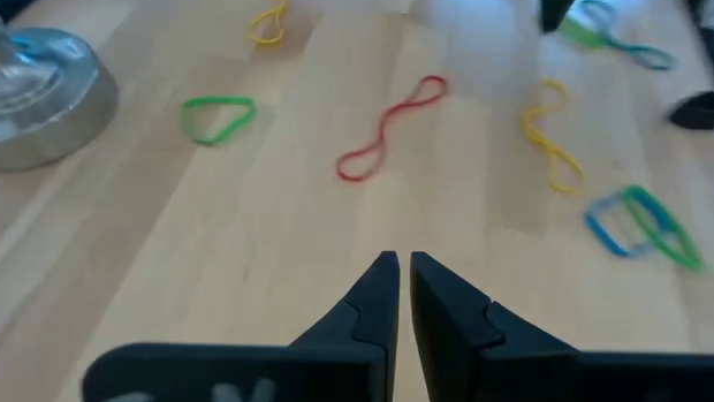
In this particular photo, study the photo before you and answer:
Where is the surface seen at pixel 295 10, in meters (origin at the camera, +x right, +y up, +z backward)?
(-0.067, 0.207, -0.405)

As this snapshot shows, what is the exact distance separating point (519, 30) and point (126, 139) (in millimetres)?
411

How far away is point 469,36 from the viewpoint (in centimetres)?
40.1

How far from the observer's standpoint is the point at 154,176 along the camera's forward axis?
0.934 feet

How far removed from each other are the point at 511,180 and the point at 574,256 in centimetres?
7.4

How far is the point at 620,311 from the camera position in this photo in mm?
253

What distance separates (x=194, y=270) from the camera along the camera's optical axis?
249 mm

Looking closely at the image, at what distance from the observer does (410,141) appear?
319 mm

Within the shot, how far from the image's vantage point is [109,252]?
0.251 metres

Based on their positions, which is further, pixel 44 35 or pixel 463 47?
pixel 463 47

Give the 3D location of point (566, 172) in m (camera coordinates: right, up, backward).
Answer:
(0.176, 0.024, -0.313)

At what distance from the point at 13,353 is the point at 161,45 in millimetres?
282

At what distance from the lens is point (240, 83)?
34.2 centimetres

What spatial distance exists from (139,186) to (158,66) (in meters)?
0.135

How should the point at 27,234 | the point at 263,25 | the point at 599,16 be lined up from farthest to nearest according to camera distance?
the point at 599,16 > the point at 263,25 > the point at 27,234

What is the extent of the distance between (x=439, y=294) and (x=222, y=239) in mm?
216

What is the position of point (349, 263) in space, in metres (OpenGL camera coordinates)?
(-0.005, -0.043, -0.258)

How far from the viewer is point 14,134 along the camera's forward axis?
0.261 metres

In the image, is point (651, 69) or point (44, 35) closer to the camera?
point (44, 35)

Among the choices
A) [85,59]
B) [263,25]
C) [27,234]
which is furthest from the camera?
[263,25]

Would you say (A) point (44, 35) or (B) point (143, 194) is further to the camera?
(A) point (44, 35)

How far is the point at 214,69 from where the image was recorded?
0.349 m

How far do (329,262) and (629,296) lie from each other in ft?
0.694
